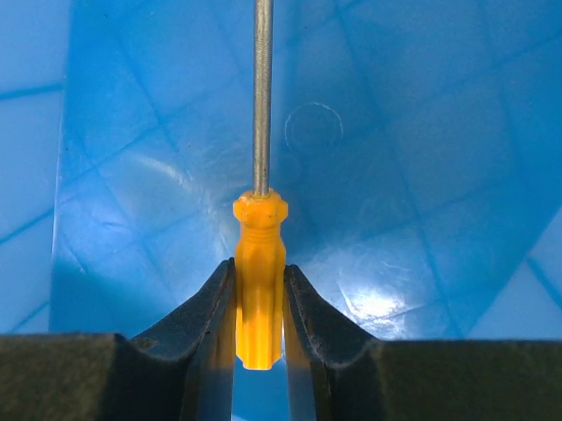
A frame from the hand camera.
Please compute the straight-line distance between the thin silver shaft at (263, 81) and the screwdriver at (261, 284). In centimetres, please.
Looks like 6 centimetres.
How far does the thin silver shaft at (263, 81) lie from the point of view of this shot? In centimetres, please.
Around 12 centimetres.
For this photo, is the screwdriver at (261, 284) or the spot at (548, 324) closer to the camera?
the screwdriver at (261, 284)
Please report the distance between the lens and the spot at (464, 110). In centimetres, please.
The camera is 13 centimetres from the spot at (464, 110).
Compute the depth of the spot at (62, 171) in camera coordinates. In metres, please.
Its depth is about 0.16 metres.
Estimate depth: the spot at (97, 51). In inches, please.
The spot at (97, 51) sits about 6 inches away.
